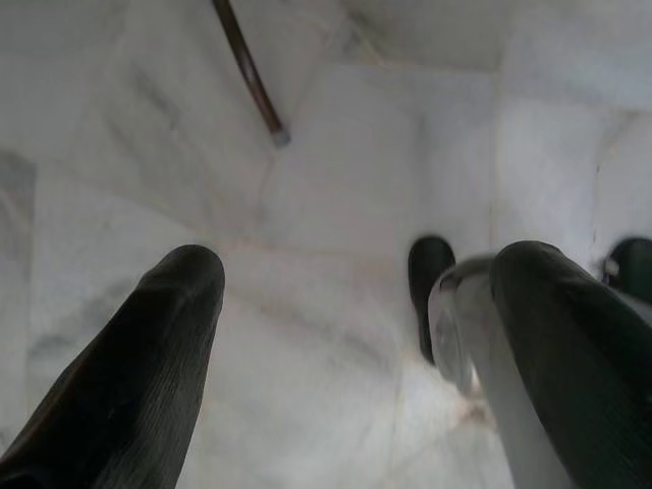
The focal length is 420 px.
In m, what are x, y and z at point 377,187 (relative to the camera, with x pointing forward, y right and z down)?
(0.604, 0.066, -0.075)

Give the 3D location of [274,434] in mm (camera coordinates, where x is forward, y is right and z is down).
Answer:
(628, -87, 297)

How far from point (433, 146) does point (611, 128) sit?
0.248 metres

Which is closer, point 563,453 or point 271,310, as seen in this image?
point 563,453

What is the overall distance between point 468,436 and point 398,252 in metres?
0.293

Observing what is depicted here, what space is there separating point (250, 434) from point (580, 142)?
2.124 ft

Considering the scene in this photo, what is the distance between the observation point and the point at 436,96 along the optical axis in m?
0.594

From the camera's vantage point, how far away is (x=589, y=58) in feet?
1.905

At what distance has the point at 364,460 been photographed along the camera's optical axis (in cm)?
61.9

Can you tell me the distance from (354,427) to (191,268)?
601 mm

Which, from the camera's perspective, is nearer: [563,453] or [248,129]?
[563,453]

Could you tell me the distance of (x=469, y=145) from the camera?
597 millimetres

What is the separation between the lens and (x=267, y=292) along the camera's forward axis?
24.31 inches

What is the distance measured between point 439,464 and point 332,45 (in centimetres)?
63.6

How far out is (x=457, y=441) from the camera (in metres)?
0.613

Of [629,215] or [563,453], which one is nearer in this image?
[563,453]

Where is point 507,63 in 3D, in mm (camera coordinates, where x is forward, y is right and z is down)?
(587, 249, -249)

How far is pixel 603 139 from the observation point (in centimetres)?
58.5

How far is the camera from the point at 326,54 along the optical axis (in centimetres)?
59.8

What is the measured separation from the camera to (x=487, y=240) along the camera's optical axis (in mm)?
604

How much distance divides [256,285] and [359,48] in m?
0.375
